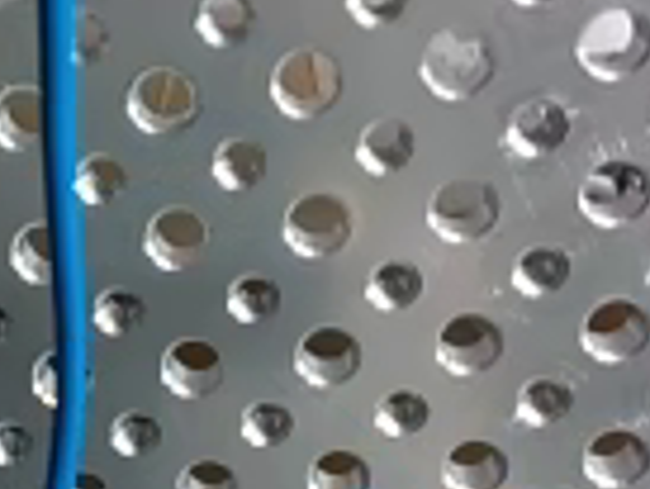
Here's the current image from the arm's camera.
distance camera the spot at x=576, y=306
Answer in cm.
around 21.4 centimetres
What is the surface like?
It is a grey, metallic-looking surface covered in rows of round holes.
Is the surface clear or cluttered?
mostly clear
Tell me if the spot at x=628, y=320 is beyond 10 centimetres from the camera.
yes
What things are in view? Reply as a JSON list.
["grey perforated surface", "blue cable-like strip"]
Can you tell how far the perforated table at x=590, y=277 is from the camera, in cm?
around 21.3 centimetres
